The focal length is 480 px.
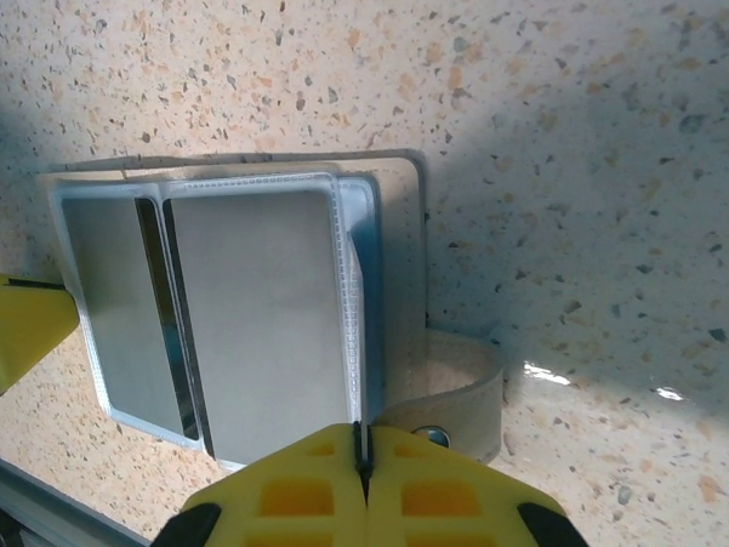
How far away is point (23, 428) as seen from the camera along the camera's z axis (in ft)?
0.891

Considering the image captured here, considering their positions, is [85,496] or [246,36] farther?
[85,496]

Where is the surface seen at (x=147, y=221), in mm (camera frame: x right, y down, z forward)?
(-69, -17, 150)

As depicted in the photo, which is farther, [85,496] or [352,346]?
[85,496]

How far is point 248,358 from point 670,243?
0.370 feet

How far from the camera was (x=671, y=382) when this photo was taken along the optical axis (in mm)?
96

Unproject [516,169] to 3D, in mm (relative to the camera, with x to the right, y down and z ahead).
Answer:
(32, -22, 100)

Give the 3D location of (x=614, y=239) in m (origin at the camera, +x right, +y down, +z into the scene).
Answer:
(0.050, -0.007, 0.094)

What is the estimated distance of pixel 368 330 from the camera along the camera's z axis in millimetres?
124

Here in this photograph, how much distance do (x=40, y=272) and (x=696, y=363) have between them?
0.794 ft

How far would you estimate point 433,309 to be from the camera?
119mm

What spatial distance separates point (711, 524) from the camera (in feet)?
0.329

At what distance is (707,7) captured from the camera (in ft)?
0.256

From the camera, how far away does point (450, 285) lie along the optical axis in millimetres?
115

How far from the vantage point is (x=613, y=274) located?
96 millimetres

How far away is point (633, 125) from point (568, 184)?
1.5cm

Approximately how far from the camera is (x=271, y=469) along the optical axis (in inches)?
2.86

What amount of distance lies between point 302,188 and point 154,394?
0.107m

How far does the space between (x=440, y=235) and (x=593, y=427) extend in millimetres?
56

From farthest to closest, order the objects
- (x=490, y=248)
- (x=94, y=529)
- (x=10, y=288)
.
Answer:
(x=94, y=529), (x=10, y=288), (x=490, y=248)

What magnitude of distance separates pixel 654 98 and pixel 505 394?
70 millimetres

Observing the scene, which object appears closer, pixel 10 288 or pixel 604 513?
pixel 604 513

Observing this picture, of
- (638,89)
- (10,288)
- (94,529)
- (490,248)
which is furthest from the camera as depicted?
(94,529)
